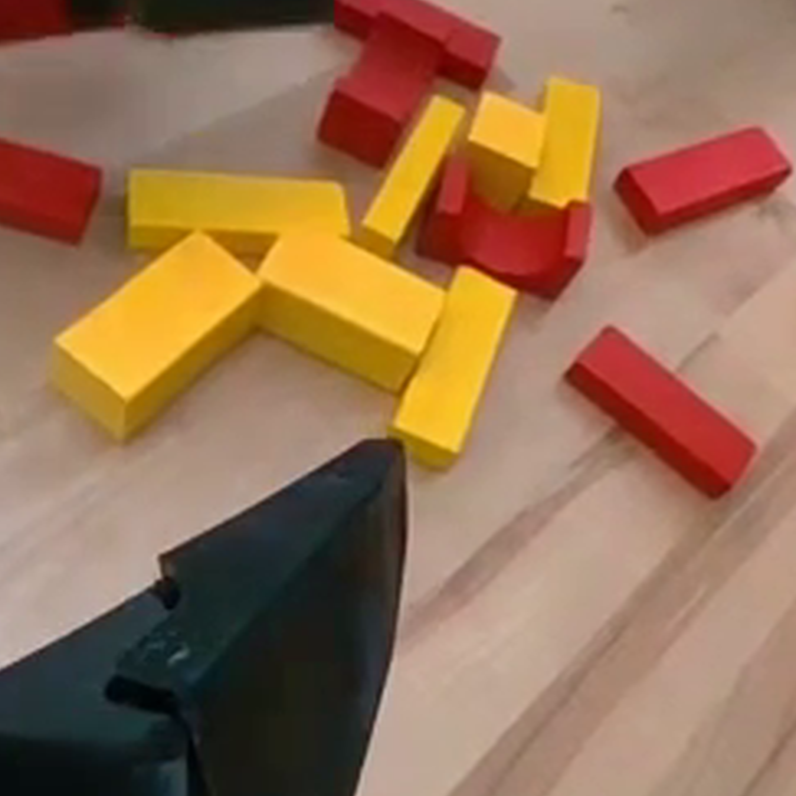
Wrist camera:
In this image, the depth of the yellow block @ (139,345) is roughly 32.0 cm.
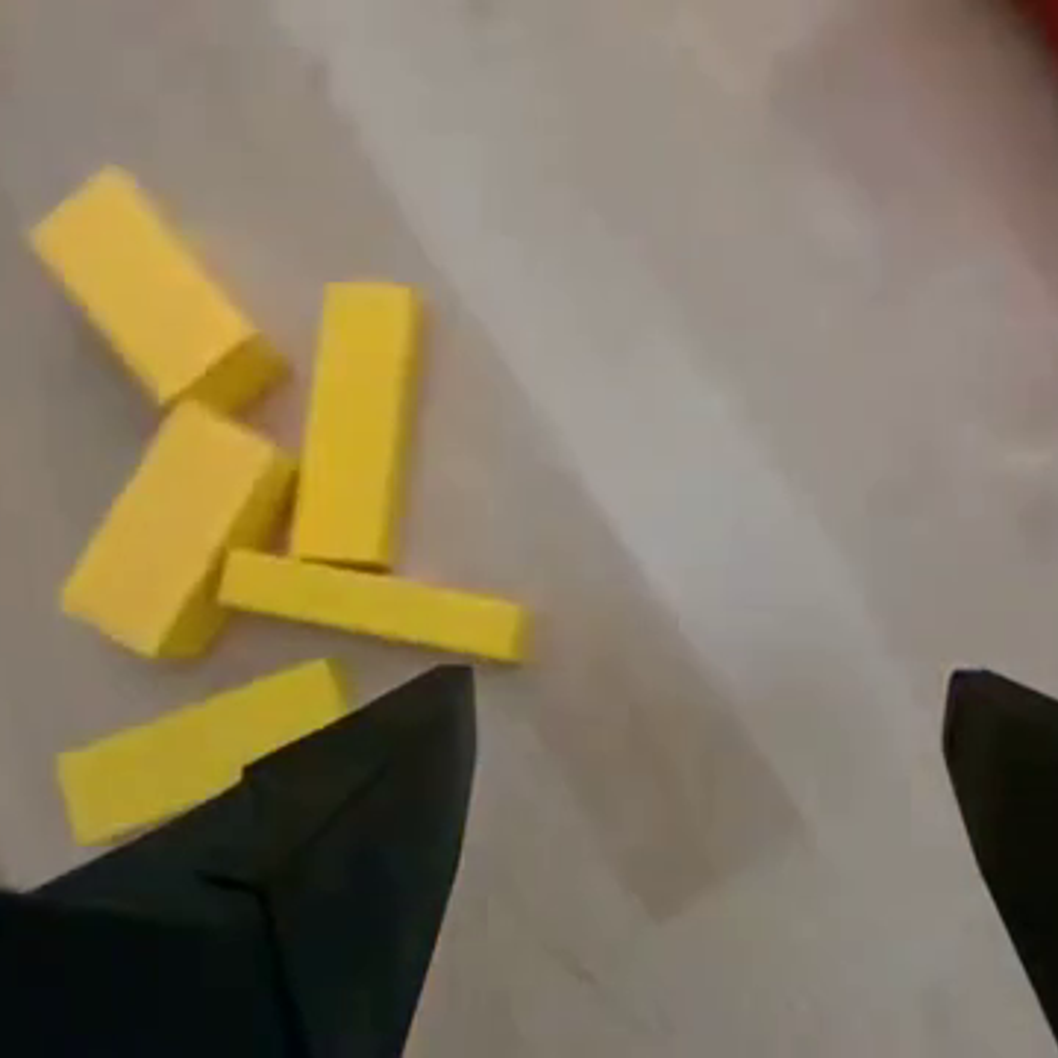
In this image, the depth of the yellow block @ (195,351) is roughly 24.1 cm.
